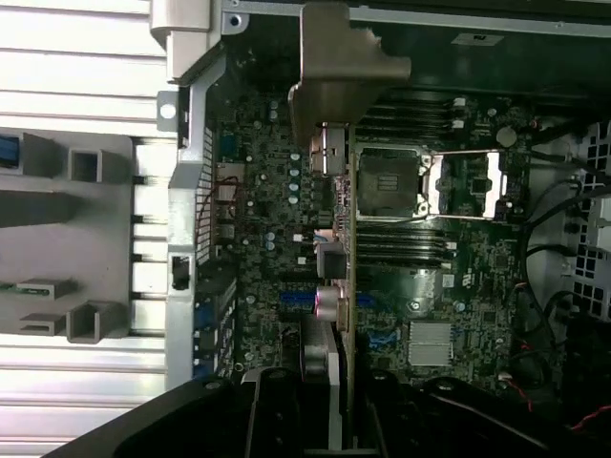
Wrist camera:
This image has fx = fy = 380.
| 3D dist pixel (x=108, y=367) to pixel (x=344, y=364) | 368 mm |
| pixel (x=108, y=367) depth from viewpoint | 395 mm |
| measured distance pixel (x=112, y=361) to pixel (x=588, y=154) | 538 mm |
